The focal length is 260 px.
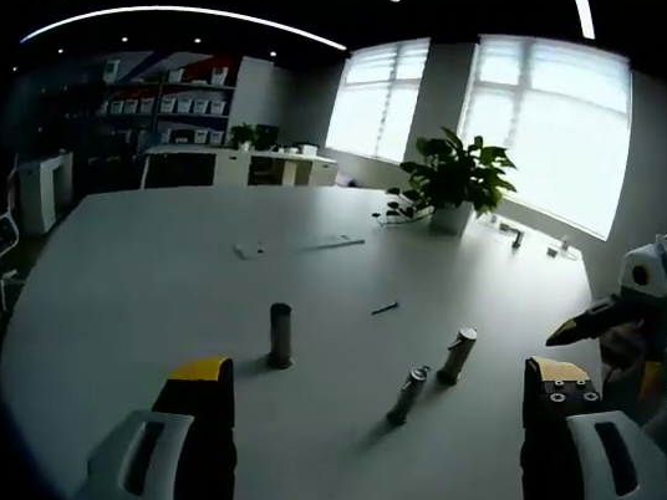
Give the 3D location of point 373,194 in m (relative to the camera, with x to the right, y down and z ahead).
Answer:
(0.198, -0.276, 1.279)

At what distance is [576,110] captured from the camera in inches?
52.96

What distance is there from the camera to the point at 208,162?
273.6 centimetres

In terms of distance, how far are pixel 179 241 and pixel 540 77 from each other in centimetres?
300.0

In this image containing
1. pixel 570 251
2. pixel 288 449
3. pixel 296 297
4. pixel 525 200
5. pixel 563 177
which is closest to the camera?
pixel 288 449

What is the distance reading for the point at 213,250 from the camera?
43.8 centimetres

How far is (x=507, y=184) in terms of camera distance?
2.259 ft

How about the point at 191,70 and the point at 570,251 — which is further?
the point at 191,70

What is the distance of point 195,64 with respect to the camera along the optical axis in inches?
150.21

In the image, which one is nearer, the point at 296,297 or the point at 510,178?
the point at 296,297

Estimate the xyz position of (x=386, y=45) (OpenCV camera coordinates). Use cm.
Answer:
(66.1, -308.9, 303.5)

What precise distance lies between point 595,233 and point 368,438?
2.528m

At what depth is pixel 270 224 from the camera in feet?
2.017

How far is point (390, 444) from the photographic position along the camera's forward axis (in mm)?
168

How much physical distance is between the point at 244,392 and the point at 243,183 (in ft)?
9.591

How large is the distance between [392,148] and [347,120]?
3.633ft

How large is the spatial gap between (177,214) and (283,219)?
0.281 m

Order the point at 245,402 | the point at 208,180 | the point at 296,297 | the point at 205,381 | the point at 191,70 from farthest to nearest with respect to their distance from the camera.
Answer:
the point at 191,70, the point at 208,180, the point at 296,297, the point at 245,402, the point at 205,381

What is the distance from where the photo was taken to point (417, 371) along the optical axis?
0.577 ft

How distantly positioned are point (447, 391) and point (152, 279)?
1.331 ft

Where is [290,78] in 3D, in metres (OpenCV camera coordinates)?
(-1.070, -3.683, 4.824)

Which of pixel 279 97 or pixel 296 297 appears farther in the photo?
pixel 279 97

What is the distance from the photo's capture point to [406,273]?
48.8 cm
